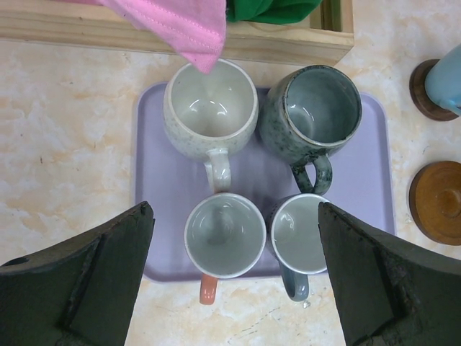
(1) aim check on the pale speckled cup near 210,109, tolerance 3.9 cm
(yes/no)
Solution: no
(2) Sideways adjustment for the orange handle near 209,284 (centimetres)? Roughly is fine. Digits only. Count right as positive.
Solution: -2
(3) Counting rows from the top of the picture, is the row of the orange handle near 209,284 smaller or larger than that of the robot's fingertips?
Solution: larger
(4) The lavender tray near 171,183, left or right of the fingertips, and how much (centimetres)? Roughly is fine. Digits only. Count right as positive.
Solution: -7
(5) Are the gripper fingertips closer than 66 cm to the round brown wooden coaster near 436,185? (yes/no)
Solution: yes
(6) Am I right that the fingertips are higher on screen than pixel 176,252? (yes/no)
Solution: yes
